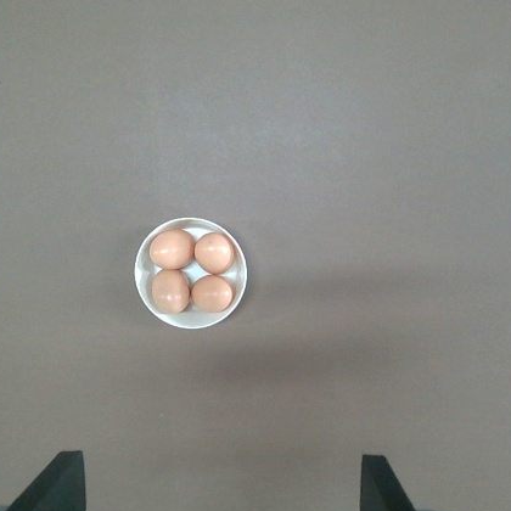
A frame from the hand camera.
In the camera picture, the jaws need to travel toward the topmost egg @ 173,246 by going up.
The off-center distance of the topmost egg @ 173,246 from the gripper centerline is 0.07 metres left.
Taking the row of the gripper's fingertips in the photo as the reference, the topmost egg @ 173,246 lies above it.
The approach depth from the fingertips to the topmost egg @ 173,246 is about 0.34 metres.
